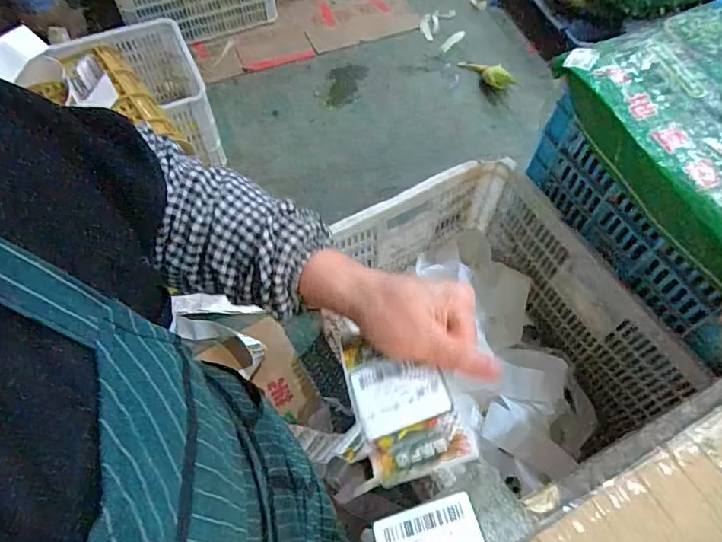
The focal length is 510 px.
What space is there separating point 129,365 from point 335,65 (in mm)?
1865

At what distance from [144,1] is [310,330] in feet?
4.22

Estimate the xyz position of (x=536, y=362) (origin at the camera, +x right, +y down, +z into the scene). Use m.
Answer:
(0.309, 0.161, 0.899)

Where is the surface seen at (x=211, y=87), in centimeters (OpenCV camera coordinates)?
(-55.2, -67.7, 189.6)

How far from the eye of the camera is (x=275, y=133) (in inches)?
69.55

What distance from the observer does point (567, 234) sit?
0.90m

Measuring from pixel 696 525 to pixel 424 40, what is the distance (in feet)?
6.44

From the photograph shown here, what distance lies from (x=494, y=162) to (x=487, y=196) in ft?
0.29

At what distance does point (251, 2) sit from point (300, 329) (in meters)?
1.21

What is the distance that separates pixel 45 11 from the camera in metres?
1.80

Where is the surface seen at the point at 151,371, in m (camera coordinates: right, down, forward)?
(-0.101, 0.048, 0.248)

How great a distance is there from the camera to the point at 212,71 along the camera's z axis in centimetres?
193.2

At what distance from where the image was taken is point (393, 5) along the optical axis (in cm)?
205.5

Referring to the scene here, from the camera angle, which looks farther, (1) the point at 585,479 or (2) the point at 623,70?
(2) the point at 623,70

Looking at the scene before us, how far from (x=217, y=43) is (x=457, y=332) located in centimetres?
190.5

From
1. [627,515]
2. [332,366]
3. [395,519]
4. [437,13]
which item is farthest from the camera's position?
[437,13]

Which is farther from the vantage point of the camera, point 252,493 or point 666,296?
point 666,296

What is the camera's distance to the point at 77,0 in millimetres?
1808

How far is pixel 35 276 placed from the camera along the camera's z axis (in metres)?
0.22

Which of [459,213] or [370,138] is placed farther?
[370,138]

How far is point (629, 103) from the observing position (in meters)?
0.69

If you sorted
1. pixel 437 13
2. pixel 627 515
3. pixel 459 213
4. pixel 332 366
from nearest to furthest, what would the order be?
pixel 627 515 < pixel 459 213 < pixel 332 366 < pixel 437 13

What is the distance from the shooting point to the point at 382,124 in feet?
5.95
